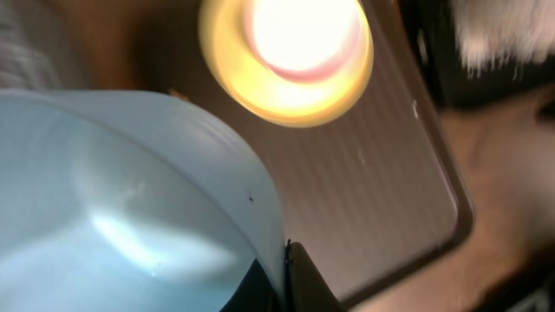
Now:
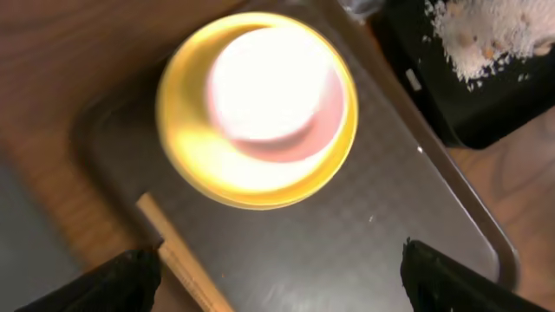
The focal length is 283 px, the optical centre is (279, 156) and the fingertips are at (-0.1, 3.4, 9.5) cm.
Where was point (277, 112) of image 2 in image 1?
[305, 46]
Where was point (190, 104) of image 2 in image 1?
[234, 29]
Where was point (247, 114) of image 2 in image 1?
[281, 43]
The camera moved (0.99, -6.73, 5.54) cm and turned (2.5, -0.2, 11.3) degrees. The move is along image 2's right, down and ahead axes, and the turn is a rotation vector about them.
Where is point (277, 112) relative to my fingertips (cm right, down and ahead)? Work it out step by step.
In image 1: (305, 46)
Lens distortion: small
Without the rotation = (305, 46) rotated by (-2.5, 0.2, -11.3) degrees = (285, 57)
Disparity in y = 57 − 112 = -55 px
Pixels from centre = 57 − 156 = -99 px
Depth = (focal length × move down − pixels from centre × move ahead) ÷ disparity = (283 × (-6.73) − (-99) × 5.54) ÷ (-55) = (-1904.59 − (-548.46)) ÷ (-55) = -1356.13 ÷ (-55) = 24.7 cm
Right of the camera = (x − centre x) × depth ÷ focal length = (277 − 279) × 24.7 ÷ 283 = -0.2 cm
Down from the camera = (y − centre y) × depth ÷ focal length = (112 − 156) × 24.7 ÷ 283 = -3.8 cm
Offset = (right, down, depth) − fingertips = (-0.2, -3.8, 24.7) − (-0.1, 3.4, 9.5) = (-0.1, -7.2, 15.2) cm
Is that point where the fingertips would close? no
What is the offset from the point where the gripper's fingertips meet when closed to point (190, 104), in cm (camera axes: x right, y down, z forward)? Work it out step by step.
In image 1: (234, 29)
Lens distortion: small
Without the rotation = (234, 29) rotated by (-2.5, 0.2, -11.3) degrees = (213, 54)
Disparity in y = 54 − 104 = -50 px
Pixels from centre = 54 − 156 = -102 px
Depth = (focal length × move down − pixels from centre × move ahead) ÷ disparity = (283 × (-6.73) − (-102) × 5.54) ÷ (-50) = (-1904.59 − (-565.08)) ÷ (-50) = -1339.51 ÷ (-50) = 26.8 cm
Right of the camera = (x − centre x) × depth ÷ focal length = (190 − 279) × 26.8 ÷ 283 = -8.4 cm
Down from the camera = (y − centre y) × depth ÷ focal length = (104 − 156) × 26.8 ÷ 283 = -4.9 cm
Offset = (right, down, depth) − fingertips = (-8.4, -4.9, 26.8) − (-0.1, 3.4, 9.5) = (-8.3, -8.3, 17.3) cm
Is that point where the fingertips would close? no
